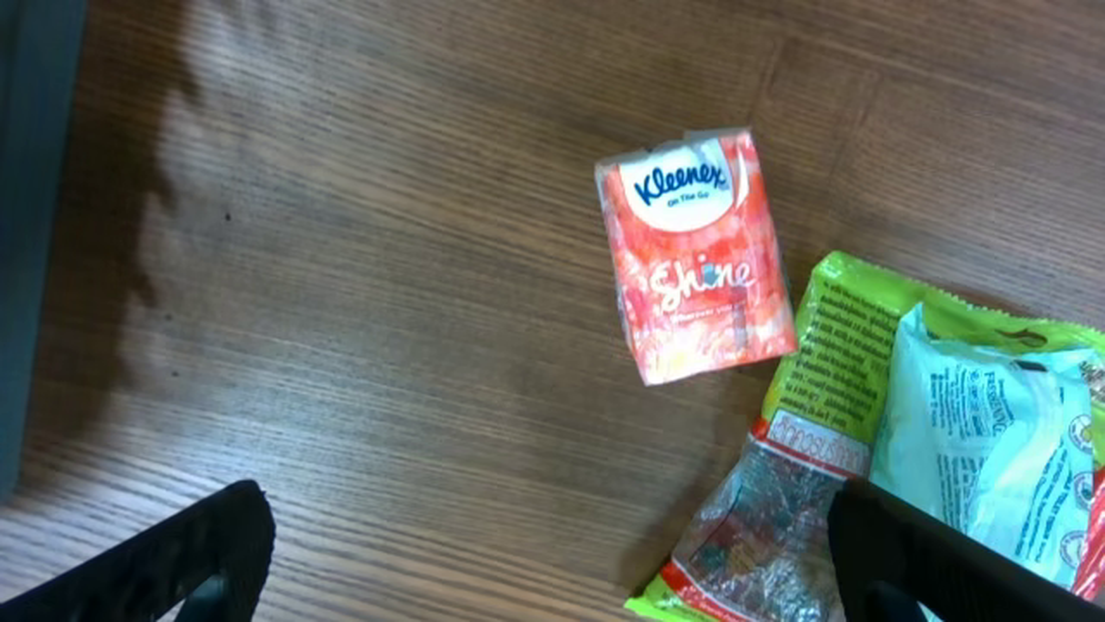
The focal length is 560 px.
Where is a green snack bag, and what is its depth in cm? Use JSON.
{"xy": [746, 571], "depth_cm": 21.5}
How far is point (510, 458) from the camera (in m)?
0.23
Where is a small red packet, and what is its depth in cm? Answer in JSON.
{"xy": [708, 318], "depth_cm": 18.1}
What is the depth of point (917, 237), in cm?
21.1
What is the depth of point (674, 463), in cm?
22.9
